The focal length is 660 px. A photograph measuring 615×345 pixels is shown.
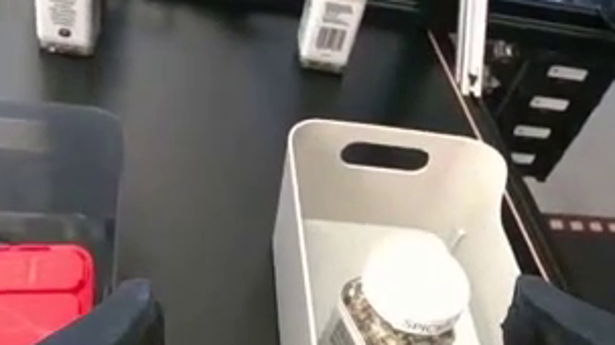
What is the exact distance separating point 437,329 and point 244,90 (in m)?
0.321

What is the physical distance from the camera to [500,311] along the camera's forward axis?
392mm

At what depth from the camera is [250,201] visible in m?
0.454

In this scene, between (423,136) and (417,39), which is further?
(417,39)

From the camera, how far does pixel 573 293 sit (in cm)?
46.2

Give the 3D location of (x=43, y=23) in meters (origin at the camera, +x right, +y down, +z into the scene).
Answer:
(-0.204, -0.115, 0.501)

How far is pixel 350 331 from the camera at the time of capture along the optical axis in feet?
0.984

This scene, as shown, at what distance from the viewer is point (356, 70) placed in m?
0.614

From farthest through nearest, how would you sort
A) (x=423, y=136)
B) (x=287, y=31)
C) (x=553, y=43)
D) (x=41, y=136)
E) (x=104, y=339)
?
(x=553, y=43) → (x=287, y=31) → (x=423, y=136) → (x=41, y=136) → (x=104, y=339)

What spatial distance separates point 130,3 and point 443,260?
425 millimetres

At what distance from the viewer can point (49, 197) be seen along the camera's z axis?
0.376m

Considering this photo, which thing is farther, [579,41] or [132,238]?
[579,41]

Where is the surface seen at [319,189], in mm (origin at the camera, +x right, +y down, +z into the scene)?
(7, 12, 429)

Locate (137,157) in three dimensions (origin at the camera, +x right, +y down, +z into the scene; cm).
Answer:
(-12.1, -1.0, 45.9)

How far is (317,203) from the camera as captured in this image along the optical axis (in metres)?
0.437

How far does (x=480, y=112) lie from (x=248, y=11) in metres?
0.241

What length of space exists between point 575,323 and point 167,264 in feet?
1.092

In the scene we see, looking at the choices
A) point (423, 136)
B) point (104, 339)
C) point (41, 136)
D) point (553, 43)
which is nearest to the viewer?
point (104, 339)

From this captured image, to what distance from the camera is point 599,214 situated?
2.038 meters

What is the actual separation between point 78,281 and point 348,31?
0.366 meters

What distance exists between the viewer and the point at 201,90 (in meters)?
0.534

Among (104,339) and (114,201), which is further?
(114,201)

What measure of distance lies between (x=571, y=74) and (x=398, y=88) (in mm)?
270
